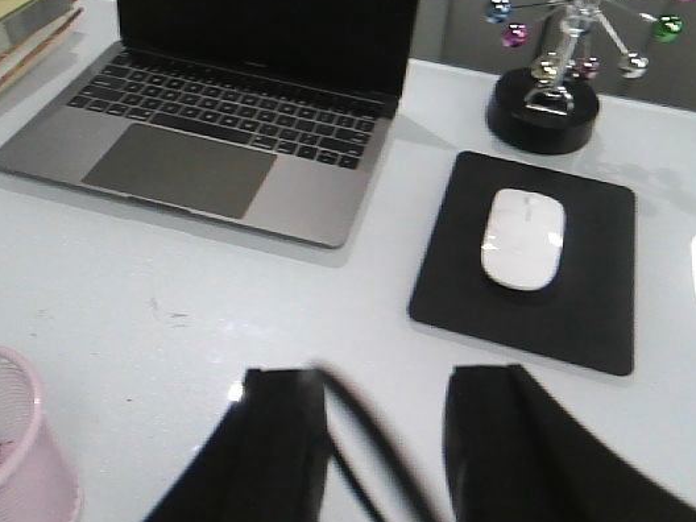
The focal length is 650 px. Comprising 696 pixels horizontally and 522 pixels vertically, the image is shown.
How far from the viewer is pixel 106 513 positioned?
372 millimetres

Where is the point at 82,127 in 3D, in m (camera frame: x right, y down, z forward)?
(-0.234, -0.118, 0.581)

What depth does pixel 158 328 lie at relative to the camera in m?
0.455

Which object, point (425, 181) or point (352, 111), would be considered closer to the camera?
point (425, 181)

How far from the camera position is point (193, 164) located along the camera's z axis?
1.828ft

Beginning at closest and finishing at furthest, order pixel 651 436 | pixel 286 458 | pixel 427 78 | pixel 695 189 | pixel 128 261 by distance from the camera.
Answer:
pixel 286 458
pixel 651 436
pixel 128 261
pixel 695 189
pixel 427 78

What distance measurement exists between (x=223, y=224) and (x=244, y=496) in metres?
0.456

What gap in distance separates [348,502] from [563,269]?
252 millimetres

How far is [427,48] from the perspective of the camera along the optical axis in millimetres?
843

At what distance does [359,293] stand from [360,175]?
124 mm

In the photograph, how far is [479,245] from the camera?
1.716 ft

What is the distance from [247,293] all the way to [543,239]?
0.759ft

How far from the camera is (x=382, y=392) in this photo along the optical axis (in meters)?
0.433

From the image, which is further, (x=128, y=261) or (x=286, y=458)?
(x=128, y=261)

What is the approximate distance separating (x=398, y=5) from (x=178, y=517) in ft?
1.891

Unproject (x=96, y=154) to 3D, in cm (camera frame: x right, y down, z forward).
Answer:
(-21.2, -9.0, 55.8)

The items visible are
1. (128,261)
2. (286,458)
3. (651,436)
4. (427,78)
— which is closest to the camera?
(286,458)

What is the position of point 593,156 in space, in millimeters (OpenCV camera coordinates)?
(236, -101, 614)

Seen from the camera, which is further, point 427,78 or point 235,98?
point 427,78

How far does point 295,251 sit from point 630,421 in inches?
10.52

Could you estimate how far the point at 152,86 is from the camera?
2.057 ft

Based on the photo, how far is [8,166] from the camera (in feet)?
1.779

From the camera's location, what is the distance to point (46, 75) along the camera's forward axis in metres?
0.645
